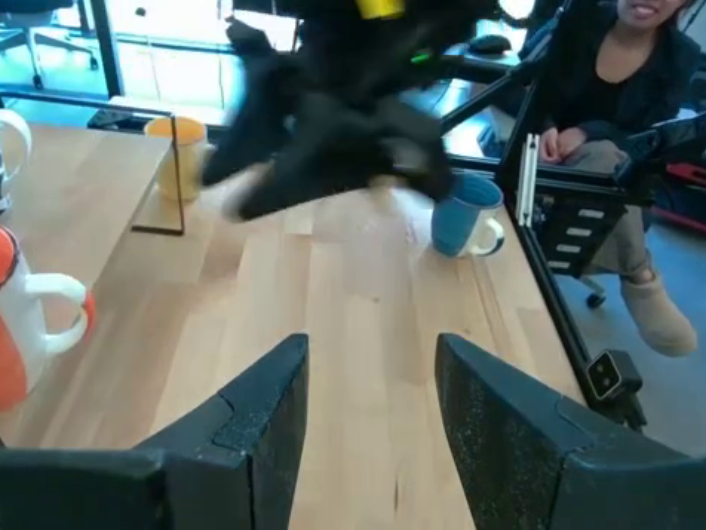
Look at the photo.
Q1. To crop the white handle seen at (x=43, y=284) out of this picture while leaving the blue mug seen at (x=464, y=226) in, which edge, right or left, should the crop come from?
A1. left

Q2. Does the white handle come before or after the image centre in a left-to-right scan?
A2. before

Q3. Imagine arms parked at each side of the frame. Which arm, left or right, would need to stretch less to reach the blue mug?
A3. right

